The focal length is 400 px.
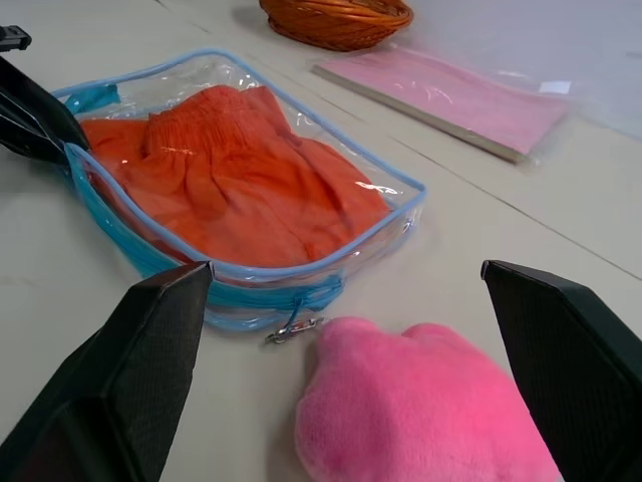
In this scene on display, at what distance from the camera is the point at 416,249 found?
10.72 inches

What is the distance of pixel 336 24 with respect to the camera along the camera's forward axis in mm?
540

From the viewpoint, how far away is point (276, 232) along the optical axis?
23.1 cm

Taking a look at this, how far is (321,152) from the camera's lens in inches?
11.84

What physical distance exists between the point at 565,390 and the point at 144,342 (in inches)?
2.86

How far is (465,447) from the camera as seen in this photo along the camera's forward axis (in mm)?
129

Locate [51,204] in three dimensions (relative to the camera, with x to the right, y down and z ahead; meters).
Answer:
(-0.167, -0.023, 0.248)

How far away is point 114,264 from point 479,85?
546 mm

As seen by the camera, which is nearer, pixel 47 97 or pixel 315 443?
pixel 315 443

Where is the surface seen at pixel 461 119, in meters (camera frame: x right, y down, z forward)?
(0.165, -0.138, 0.454)

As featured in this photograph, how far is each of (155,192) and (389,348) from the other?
168mm

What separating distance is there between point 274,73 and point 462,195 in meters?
0.281

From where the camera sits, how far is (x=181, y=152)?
26.8cm

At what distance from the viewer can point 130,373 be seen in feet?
0.196

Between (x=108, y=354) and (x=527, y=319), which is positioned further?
(x=527, y=319)

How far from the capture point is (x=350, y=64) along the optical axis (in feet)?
1.775

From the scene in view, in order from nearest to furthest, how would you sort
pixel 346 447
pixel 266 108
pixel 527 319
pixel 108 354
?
pixel 108 354 → pixel 527 319 → pixel 346 447 → pixel 266 108
